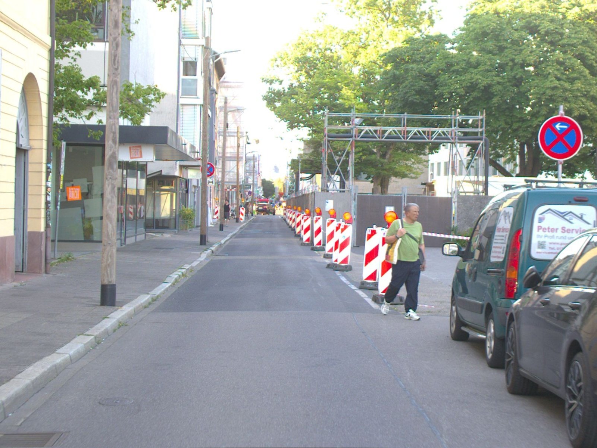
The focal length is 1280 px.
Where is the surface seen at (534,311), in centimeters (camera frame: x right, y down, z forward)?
(191, 71, 1038)

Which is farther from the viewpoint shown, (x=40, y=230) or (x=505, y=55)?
(x=505, y=55)

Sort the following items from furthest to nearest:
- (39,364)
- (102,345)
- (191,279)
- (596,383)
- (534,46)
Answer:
(534,46) → (191,279) → (102,345) → (39,364) → (596,383)

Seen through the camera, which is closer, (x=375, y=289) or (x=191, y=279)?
(x=375, y=289)

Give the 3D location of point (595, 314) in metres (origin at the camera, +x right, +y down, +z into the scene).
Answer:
(1.93, 0.58, 8.32)

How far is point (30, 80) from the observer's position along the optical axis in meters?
22.2

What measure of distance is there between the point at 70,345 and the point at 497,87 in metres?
61.0

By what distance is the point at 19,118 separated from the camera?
21524 millimetres

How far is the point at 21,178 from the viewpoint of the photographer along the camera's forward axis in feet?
71.2

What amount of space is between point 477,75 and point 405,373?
59.9 m

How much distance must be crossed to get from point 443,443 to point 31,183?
17.6 m

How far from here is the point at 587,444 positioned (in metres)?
8.09

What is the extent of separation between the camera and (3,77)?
64.5 feet

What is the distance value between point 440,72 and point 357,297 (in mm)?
53390

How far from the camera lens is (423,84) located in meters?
72.4

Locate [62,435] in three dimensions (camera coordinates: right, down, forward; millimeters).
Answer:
(-1603, 1424, 8678)

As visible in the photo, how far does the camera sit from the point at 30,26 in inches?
861

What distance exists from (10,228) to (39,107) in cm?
417

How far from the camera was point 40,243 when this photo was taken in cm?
2477

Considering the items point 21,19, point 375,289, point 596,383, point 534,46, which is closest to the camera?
point 596,383

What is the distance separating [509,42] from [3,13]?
2134 inches

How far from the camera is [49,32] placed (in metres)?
23.7
